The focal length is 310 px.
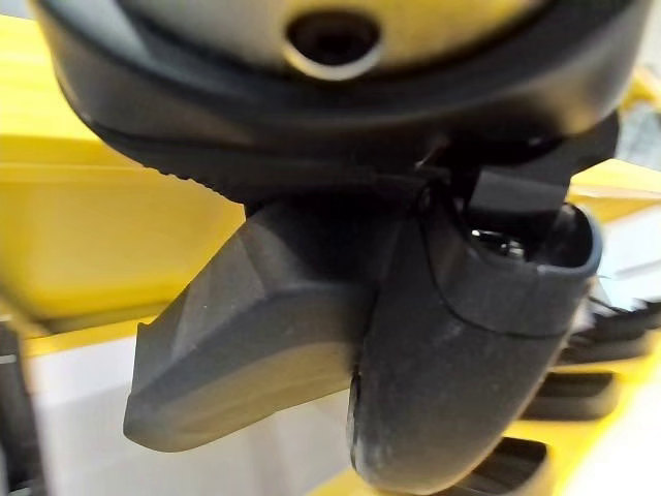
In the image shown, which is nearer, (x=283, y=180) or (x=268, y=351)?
(x=283, y=180)

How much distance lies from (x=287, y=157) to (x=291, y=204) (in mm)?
22

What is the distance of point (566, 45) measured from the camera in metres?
0.044

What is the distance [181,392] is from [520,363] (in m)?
0.108

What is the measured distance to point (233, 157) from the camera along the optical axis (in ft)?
0.203

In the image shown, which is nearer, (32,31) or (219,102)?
(219,102)

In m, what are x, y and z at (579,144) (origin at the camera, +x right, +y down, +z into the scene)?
(0.046, -0.024, 0.058)

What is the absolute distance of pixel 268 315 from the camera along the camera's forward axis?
85 mm

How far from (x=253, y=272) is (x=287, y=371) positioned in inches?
1.46

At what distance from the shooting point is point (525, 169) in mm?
59

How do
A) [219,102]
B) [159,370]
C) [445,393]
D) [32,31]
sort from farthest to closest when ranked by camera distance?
[32,31] > [159,370] > [445,393] > [219,102]

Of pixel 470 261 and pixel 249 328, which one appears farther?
pixel 249 328

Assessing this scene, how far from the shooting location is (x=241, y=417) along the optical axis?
0.425 feet

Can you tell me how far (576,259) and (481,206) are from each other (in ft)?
0.071

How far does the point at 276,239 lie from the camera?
8.4cm

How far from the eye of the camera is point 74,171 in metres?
0.142

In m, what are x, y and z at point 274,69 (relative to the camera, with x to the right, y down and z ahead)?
(-0.011, -0.032, 0.050)

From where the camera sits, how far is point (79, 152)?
0.134 meters

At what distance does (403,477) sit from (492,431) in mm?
31

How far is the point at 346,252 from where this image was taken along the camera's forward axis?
0.269 feet

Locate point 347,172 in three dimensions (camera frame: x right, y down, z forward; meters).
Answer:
(0.001, -0.020, 0.065)

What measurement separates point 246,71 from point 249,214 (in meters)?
0.042

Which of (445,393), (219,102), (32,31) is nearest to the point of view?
(219,102)
